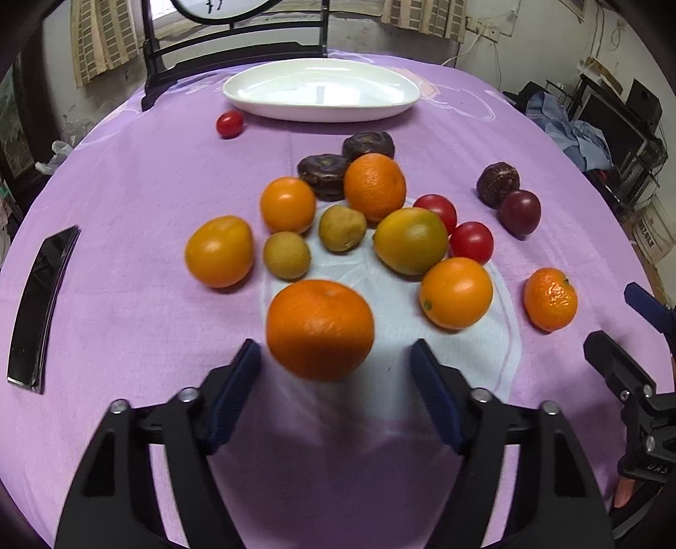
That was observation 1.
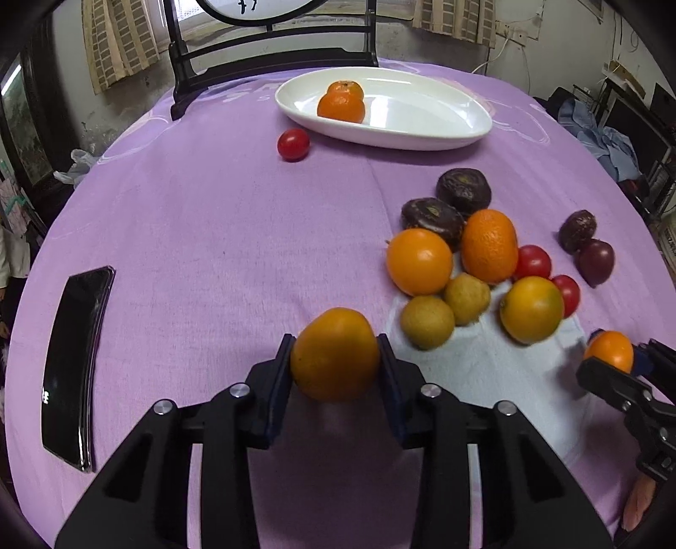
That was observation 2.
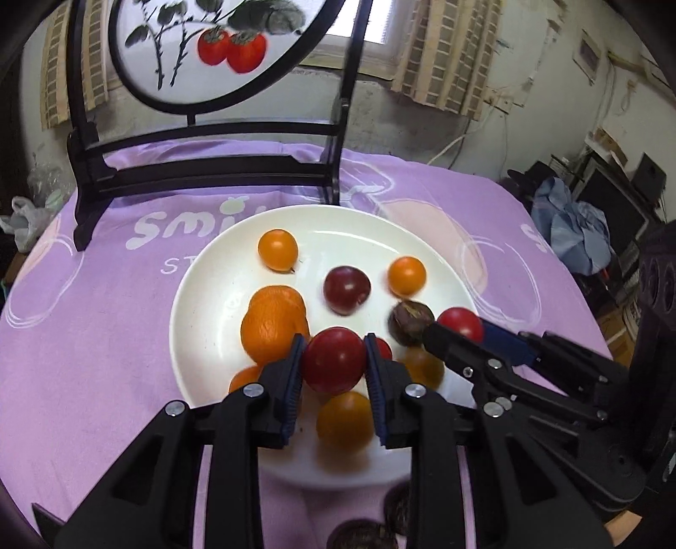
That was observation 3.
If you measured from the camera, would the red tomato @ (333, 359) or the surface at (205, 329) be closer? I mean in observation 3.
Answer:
the red tomato @ (333, 359)
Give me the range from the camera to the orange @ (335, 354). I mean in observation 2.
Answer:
roughly 9.2 centimetres
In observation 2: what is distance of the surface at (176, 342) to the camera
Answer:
roughly 12.6 centimetres
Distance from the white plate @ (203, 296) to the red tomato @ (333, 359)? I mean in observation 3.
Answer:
roughly 14.2 centimetres
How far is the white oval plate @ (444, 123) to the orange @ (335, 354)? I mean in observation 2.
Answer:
roughly 29.9 centimetres
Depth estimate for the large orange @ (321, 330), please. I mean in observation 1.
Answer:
roughly 9.2 centimetres
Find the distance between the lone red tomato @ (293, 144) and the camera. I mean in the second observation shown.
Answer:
roughly 20.0 centimetres
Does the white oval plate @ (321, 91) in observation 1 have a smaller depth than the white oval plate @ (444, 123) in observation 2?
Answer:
no
